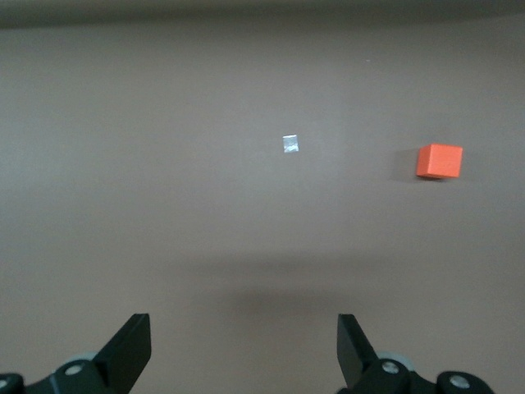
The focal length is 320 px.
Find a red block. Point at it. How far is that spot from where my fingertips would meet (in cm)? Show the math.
Where the fingertips would meet: pixel (245, 320), depth ≈ 16.4 cm
Red block: pixel (440, 160), depth ≈ 49.7 cm
Forward = object depth - fingertip depth = 49.7 - 16.4 = 33.3 cm
Right of the fingertips ≈ 28.6 cm
Down from the fingertips ≈ -12.5 cm
Distance = √(forward² + right² + down²) = √(33.3² + 28.6² + (-12.5)²) = 45.6 cm
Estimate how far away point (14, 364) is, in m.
0.621
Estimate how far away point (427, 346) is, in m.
0.563
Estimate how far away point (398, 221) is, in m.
0.555
